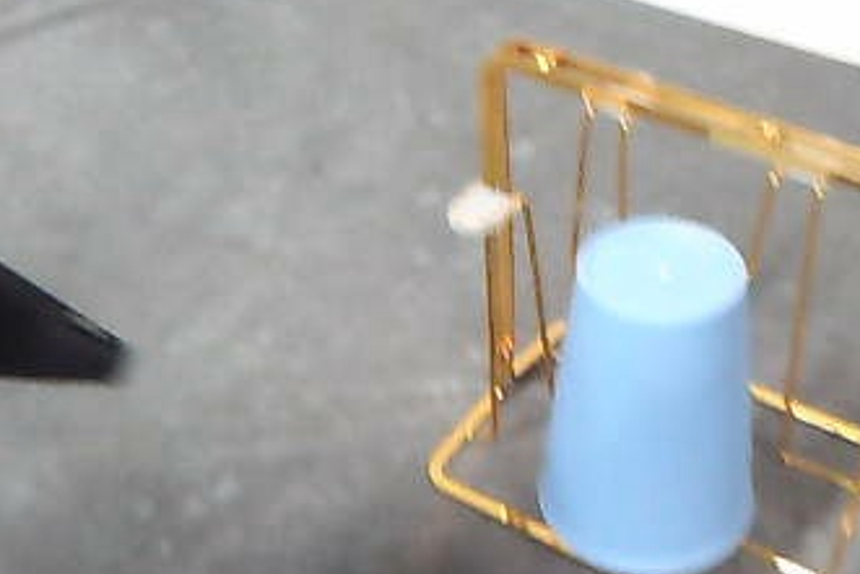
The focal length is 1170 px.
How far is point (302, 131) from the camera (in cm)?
72.2
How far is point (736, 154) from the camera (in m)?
0.70
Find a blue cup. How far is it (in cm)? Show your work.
Position in the image: (648, 492)
Opposite edges: (557, 397), (749, 397)
Apparent size = 749 − 557 = 192 px
Actual size ≈ 6.7 cm
Depth = focal length × actual size ÷ apparent size = 1170 × 6.7 ÷ 192 = 40.8 cm
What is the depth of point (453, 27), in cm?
81.1
